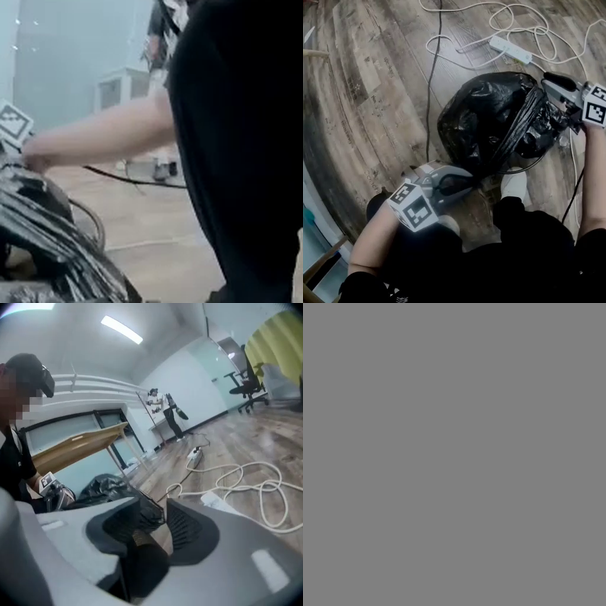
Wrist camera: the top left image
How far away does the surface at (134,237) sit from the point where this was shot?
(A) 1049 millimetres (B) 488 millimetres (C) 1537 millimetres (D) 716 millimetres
(D) 716 millimetres
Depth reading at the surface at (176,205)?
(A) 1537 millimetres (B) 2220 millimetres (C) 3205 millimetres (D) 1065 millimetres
(D) 1065 millimetres
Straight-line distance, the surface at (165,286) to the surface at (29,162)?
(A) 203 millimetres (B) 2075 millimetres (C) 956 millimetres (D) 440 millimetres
(D) 440 millimetres
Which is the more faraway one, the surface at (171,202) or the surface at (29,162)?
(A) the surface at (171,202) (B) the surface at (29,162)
(A) the surface at (171,202)
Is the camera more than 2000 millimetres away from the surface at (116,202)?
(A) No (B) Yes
(A) No
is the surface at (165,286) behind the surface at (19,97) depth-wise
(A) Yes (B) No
(B) No
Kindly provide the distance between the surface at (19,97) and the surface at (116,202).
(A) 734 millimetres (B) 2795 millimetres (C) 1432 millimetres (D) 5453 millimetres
(C) 1432 millimetres
